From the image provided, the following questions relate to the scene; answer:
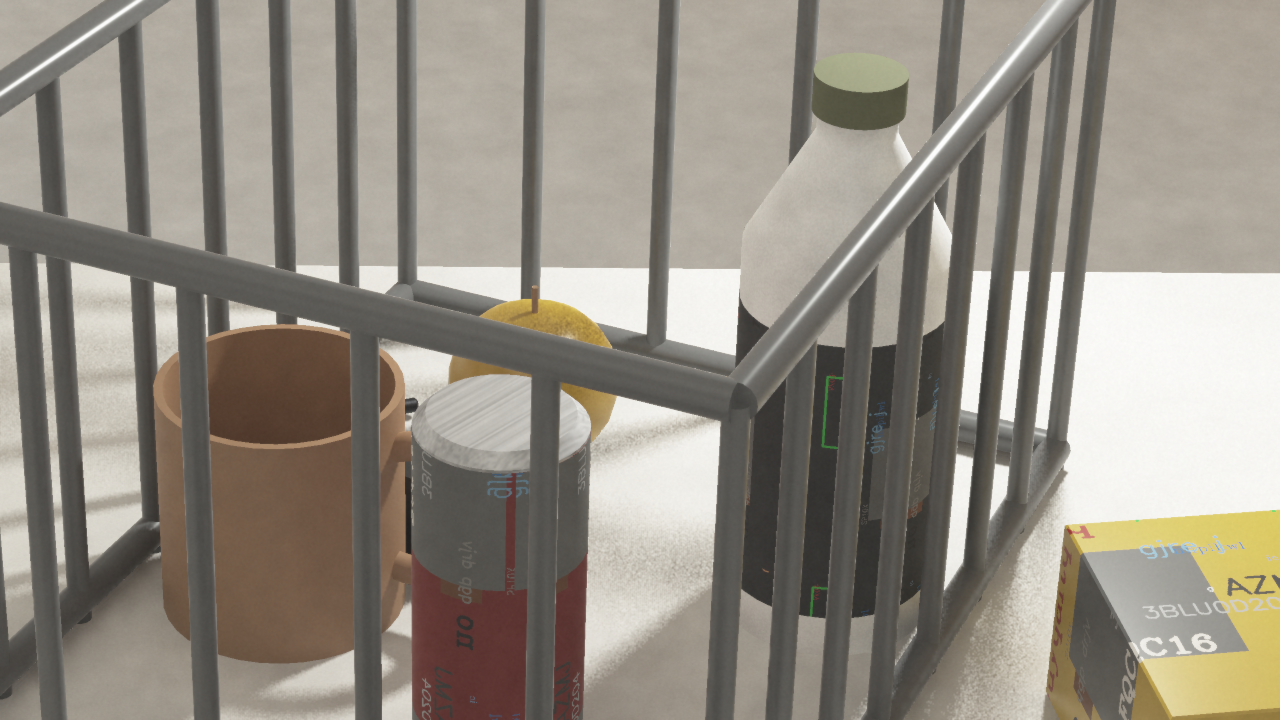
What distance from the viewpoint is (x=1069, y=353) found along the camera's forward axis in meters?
1.18

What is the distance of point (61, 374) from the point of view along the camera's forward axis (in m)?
1.05

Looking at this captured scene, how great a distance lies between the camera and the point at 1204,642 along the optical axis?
991mm

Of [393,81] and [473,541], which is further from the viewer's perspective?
[393,81]

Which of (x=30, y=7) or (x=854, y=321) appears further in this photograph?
(x=30, y=7)

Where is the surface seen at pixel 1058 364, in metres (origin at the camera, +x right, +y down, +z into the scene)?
(0.151, 0.002, 1.183)

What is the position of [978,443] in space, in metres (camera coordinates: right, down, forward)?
(0.113, 0.028, 1.096)

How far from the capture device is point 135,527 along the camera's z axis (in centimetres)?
112.5

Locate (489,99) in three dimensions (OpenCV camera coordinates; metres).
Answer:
(-0.137, -0.237, 2.980)

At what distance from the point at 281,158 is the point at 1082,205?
284 mm

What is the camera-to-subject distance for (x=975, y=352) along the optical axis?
1.28 metres

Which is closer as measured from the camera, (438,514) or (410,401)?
(438,514)

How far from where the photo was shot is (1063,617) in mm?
1055

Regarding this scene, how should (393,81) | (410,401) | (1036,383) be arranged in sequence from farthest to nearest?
1. (393,81)
2. (410,401)
3. (1036,383)

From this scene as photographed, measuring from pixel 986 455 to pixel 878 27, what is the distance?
2.09 meters

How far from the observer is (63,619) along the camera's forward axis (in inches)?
42.51

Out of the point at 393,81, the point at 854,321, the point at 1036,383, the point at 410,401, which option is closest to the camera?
the point at 854,321

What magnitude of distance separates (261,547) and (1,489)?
0.15 meters

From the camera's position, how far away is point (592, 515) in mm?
1167

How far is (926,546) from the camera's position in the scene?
1064 millimetres

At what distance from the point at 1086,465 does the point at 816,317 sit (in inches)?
14.36

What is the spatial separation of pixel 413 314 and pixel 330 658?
0.26 m

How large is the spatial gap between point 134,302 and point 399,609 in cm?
13.7
